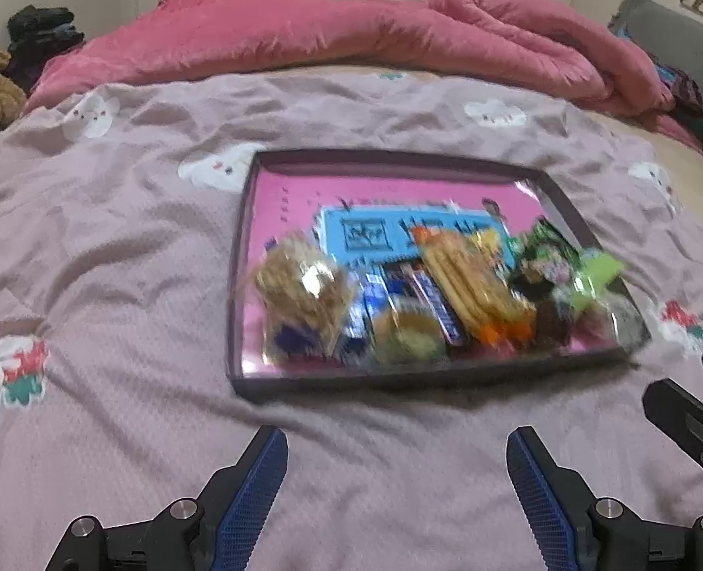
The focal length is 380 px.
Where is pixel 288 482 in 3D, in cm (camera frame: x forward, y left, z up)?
(17.3, 3.5, -9.8)

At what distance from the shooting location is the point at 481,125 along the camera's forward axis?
0.441m

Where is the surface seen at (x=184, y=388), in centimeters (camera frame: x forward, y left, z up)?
(18.9, 9.3, -5.3)

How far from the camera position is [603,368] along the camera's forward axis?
0.783 ft

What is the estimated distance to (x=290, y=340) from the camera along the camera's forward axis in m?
0.223

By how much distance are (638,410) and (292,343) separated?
0.253 metres

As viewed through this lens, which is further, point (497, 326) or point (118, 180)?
point (118, 180)

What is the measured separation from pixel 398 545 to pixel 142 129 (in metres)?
0.487

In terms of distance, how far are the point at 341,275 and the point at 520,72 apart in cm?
74.5

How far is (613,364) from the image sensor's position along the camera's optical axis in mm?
240

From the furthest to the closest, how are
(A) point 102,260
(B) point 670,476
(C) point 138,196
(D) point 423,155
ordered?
1. (D) point 423,155
2. (C) point 138,196
3. (A) point 102,260
4. (B) point 670,476

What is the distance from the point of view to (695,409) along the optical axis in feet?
0.290

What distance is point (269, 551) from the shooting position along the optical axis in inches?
5.84

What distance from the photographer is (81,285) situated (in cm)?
24.1

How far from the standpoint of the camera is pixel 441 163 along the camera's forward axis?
361mm

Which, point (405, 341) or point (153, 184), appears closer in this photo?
point (405, 341)

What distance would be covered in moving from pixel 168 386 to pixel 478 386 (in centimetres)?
18.6

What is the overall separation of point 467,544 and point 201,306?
8.56 inches

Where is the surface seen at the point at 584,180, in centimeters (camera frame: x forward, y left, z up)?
(39.3, -28.0, 13.8)

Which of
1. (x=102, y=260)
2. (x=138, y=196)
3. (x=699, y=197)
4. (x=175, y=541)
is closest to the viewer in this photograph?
(x=175, y=541)

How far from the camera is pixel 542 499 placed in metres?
0.073

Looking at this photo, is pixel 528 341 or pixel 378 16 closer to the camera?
pixel 528 341

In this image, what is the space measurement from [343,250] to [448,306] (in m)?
0.096
